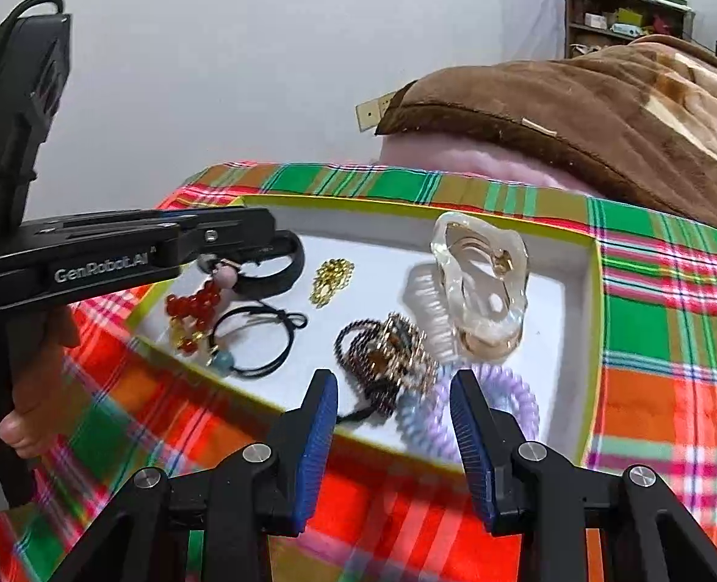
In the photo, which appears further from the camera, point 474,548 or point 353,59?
point 353,59

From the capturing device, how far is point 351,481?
0.529 ft

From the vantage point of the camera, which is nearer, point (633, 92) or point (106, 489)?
point (106, 489)

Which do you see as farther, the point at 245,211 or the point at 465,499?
the point at 245,211

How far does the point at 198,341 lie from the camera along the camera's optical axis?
0.764 ft

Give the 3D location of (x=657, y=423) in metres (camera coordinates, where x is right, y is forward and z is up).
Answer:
(0.149, 0.136, -0.069)

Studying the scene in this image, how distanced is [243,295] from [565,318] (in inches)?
8.26

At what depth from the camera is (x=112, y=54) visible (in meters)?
0.565

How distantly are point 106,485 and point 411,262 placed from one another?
10.10 inches

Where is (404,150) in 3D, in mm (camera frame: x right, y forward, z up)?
(53, 428, 169)

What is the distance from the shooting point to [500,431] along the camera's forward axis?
0.085 meters

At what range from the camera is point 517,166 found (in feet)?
1.097

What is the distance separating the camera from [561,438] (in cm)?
14.6

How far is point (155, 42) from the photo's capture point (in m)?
0.616

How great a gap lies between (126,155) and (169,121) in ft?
0.434

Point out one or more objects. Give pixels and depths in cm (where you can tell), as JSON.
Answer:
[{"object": "gold chain", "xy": [331, 277]}, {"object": "plaid cloth", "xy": [687, 353], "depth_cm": 15.3}, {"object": "lilac coil tie", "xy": [528, 405]}, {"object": "black hair tie", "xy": [255, 330]}]

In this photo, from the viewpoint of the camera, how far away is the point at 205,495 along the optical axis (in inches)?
2.71

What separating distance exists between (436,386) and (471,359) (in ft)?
0.095
